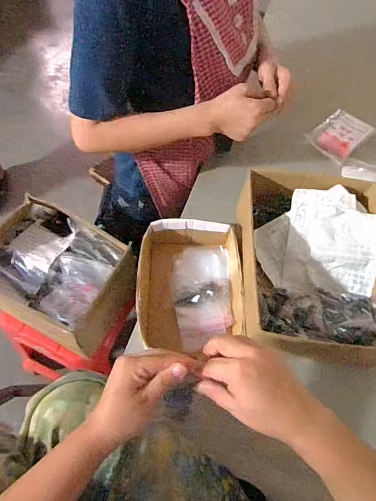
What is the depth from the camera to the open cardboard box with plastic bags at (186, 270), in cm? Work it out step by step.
Opposite edges: (190, 219), (190, 352)
Physical span across the view: about 23.9 cm
Apparent span = 352 - 219 = 133 px
Focal length: about 350 px
Depth = focal length * physical span / apparent span = 350 * 23.9 / 133 = 62.9 cm
